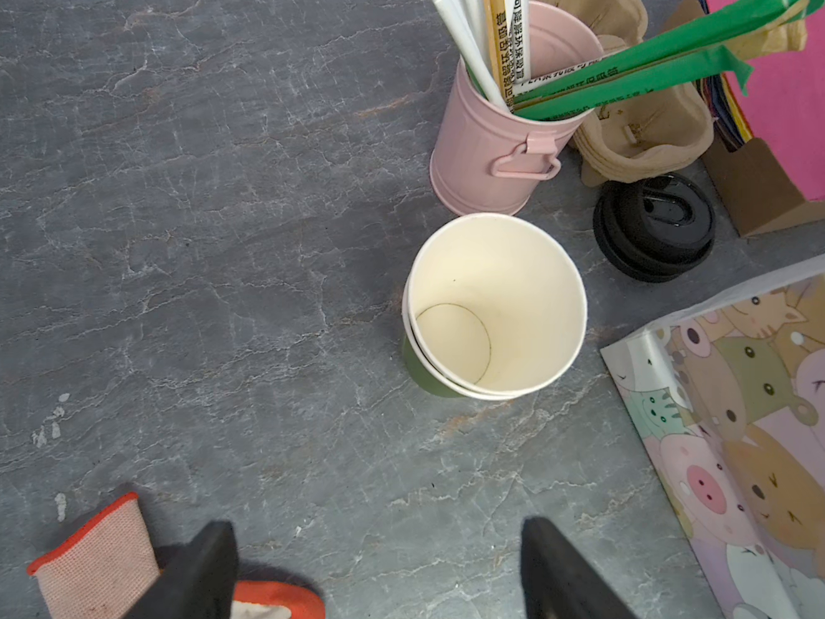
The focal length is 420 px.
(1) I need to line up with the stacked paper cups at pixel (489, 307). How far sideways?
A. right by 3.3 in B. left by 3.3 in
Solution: A
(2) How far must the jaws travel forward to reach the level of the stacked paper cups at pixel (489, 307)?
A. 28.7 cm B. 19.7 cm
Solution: B
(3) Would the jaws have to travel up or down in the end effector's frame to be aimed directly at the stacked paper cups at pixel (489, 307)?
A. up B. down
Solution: B
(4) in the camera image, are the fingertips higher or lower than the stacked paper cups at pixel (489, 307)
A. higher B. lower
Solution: B
